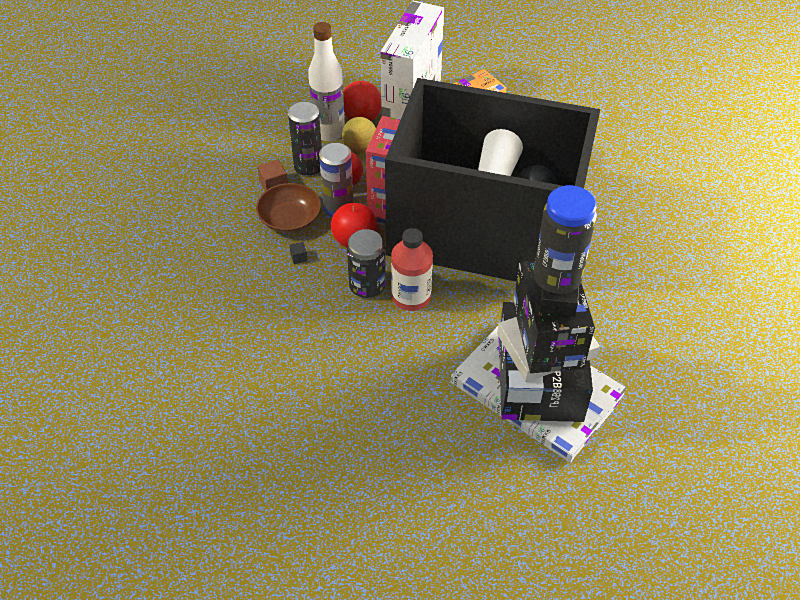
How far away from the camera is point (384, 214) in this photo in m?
1.70

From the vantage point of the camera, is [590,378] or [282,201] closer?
[590,378]

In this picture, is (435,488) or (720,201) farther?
(720,201)

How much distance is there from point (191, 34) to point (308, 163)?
1.636ft

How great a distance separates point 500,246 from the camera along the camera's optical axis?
5.197 feet

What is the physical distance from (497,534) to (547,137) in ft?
2.15

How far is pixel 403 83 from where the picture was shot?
1738 mm

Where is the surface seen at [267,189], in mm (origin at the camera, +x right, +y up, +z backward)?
(-233, 194, -1748)

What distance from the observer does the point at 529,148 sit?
165.9 cm

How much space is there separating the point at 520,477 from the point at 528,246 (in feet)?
1.22

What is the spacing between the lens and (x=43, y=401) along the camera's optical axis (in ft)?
4.89

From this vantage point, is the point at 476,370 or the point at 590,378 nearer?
the point at 590,378

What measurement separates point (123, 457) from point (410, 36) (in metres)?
0.85

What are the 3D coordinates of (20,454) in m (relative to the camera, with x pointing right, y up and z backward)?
(-0.548, -0.223, -1.433)

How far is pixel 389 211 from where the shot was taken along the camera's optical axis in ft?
5.21

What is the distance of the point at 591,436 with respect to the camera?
4.771 ft

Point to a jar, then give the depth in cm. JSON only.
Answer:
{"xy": [564, 239], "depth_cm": 120.3}

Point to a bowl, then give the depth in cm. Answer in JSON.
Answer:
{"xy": [288, 207], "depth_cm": 173.8}

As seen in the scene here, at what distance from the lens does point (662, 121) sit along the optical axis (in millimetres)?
1888
